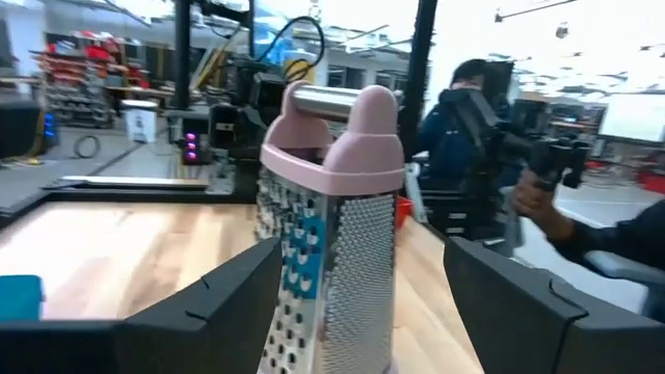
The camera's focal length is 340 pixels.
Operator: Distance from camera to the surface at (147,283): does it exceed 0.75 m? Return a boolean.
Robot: false
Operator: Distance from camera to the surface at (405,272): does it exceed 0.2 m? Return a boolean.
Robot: true
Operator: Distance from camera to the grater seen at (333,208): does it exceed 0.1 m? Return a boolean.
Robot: true
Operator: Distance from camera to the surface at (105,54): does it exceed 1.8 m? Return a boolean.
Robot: true
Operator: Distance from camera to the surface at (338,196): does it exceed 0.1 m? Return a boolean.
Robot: true
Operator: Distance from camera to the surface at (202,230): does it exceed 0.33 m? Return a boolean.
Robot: true
